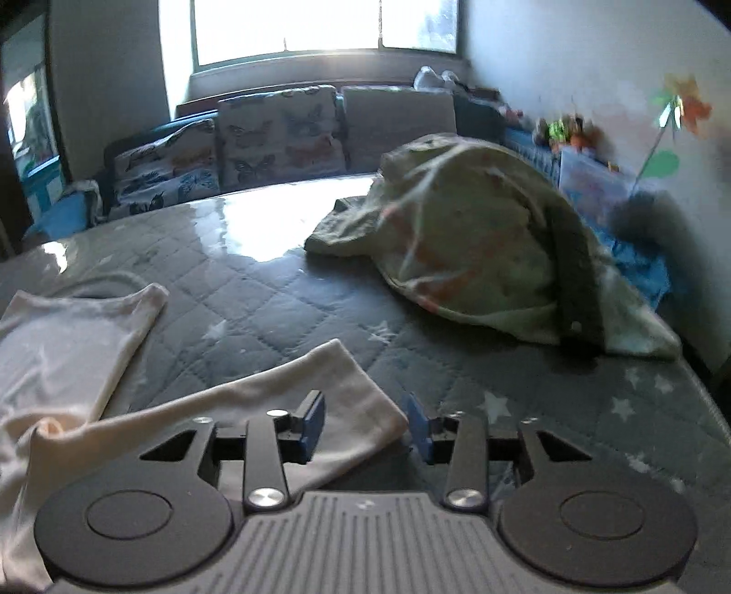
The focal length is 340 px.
Query: distance from pixel (368, 160) to pixel (479, 122)?
1. 130.1 cm 2. 240.6 cm 3. 70.3 cm
Result: 3
Query: Work out which of pixel (280, 178) and pixel (276, 547) is closer to the camera.
1. pixel (276, 547) 2. pixel (280, 178)
Result: 1
Query: Let me know the depth of pixel (465, 360).
1. 79.3 cm 2. 22.4 cm 3. 42.2 cm
Result: 2
Query: what is distance of pixel (479, 122) to the camera
1. 162.2 cm 2. 335.2 cm
Result: 1
Query: For pixel (368, 160) and pixel (97, 441), how much farther from the camera is the first?
1. 80.5 cm 2. 24.9 cm 3. 44.8 cm 4. 144.7 cm
Result: 4
Query: need distance pixel (280, 178) to pixel (288, 185)
1. 114.9 cm 2. 176.9 cm 3. 74.6 cm
Result: 1
Query: How far off is pixel (288, 185) from whoever took this picture?
1. 15.8 cm 2. 49.2 cm 3. 23.0 cm 4. 33.7 cm
Result: 2
